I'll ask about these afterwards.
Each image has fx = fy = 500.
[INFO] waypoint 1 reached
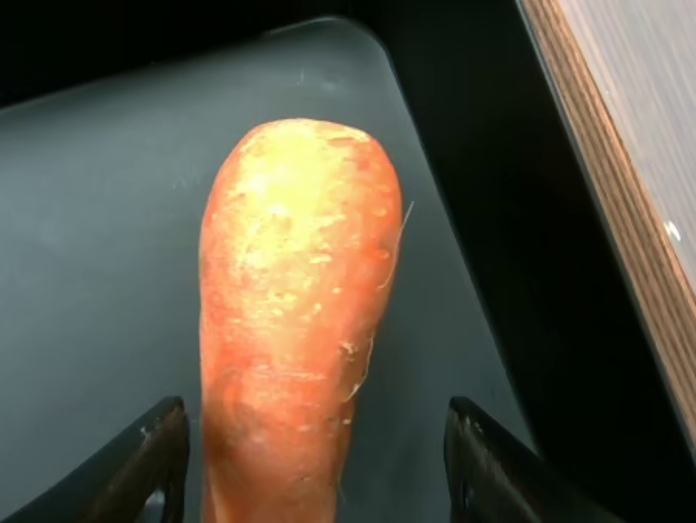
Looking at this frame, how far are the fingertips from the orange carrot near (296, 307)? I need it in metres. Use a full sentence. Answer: The orange carrot near (296, 307) sits 0.025 m from the gripper's fingertips.
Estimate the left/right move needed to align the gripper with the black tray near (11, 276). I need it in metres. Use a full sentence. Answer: The lateral shift required before the jaws line up with the black tray near (11, 276) is 0.071 m left.
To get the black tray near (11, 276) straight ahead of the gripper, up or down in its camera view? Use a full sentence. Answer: The gripper, to aim squarely at the black tray near (11, 276), must move in the image up.
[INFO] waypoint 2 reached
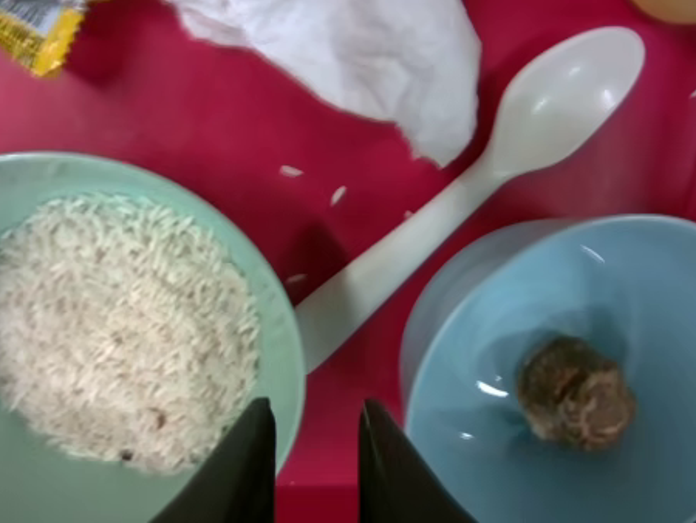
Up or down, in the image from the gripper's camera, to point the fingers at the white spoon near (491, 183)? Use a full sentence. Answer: In this camera frame, the fingers aim at the white spoon near (491, 183) once they move up.
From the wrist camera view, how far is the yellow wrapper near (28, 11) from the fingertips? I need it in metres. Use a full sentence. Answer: The Euclidean distance from the gripper fingertips to the yellow wrapper near (28, 11) is 0.127 m.
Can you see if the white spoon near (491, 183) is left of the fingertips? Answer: no
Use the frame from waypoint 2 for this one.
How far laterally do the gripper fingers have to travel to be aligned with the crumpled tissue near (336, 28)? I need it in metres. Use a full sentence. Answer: The lateral move that lines the hand up with the crumpled tissue near (336, 28) is 0.005 m right.
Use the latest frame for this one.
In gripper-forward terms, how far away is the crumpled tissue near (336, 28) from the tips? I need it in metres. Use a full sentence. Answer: For the fingertips to be even with the crumpled tissue near (336, 28), the arm must advance 0.076 m.
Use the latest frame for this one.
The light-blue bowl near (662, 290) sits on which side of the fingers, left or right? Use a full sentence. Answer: With the gripper as reference, the light-blue bowl near (662, 290) sits to the right.
